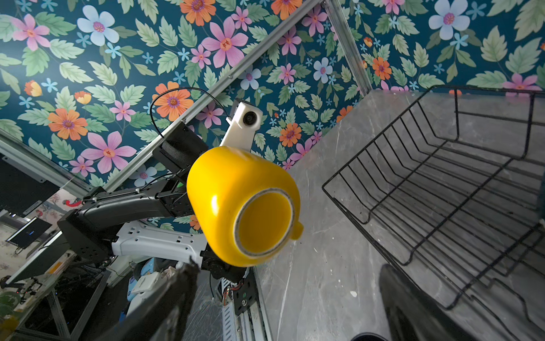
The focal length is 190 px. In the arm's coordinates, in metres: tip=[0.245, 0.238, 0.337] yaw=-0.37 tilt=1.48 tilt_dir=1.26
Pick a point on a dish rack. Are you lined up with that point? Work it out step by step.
Dish rack: pixel (436, 191)
Going straight down, the gripper lands: below the picture
Error right in the picture ≈ 0.170 m
Error up in the picture ≈ 0.247 m
Picture right, in the arm's axes = (cos(yaw), sin(yaw)) = (cos(-0.37), sin(-0.37)) = (0.932, -0.362)
Picture up, in the arm's axes = (-sin(yaw), cos(yaw)) = (0.362, 0.932)
Move = error right * picture right + error up * picture up = 0.170 * (0.932, -0.362) + 0.247 * (0.362, 0.932) = (0.248, 0.169) m
New position = tip + move = (0.245, 0.238) + (0.248, 0.169) = (0.493, 0.407) m
Length of the move = sqrt(0.248^2 + 0.169^2) = 0.300 m
Lined up (within 0.02 m)? 0.300 >= 0.02, so no
